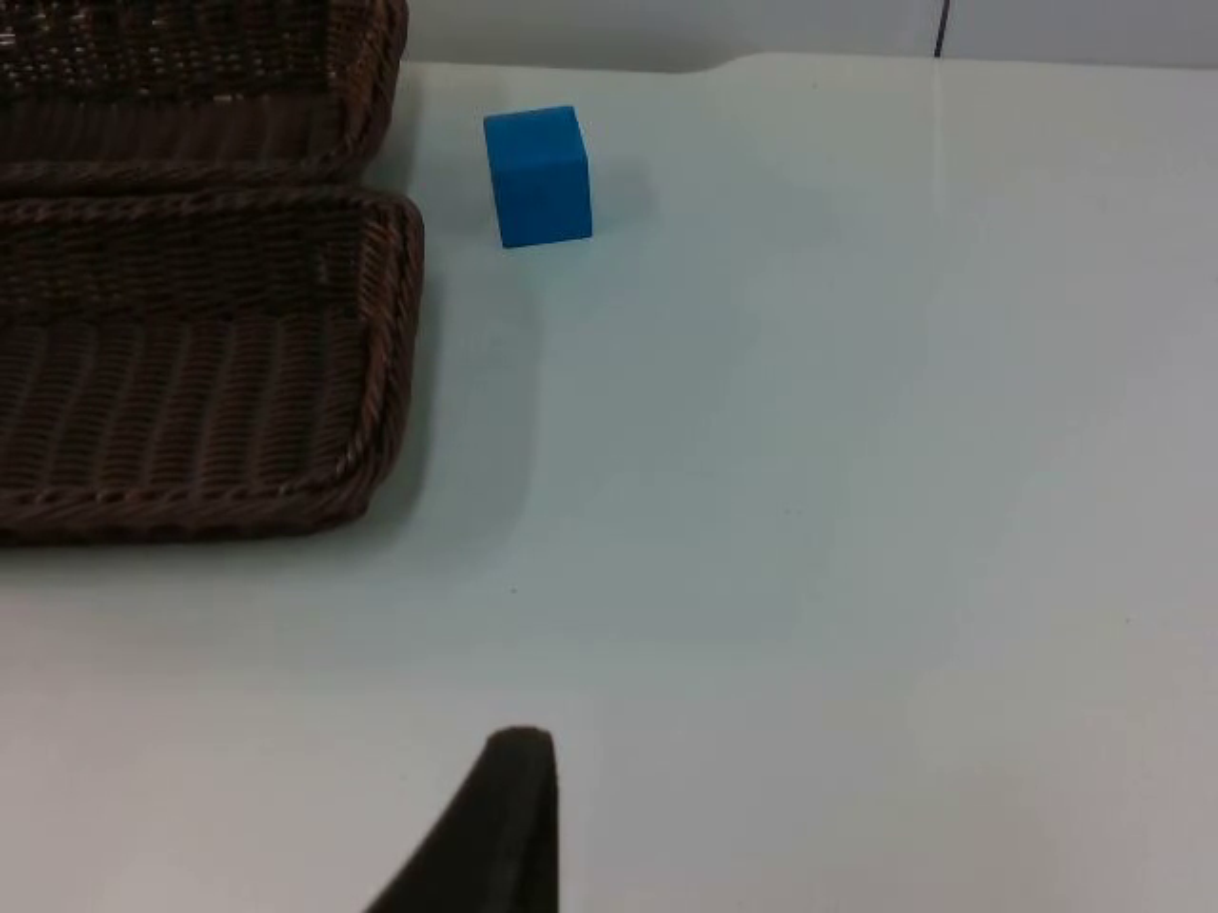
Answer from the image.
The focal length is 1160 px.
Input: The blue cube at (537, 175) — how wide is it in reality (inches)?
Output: 2.0 in.
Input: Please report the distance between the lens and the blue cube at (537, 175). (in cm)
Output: 58.4 cm.
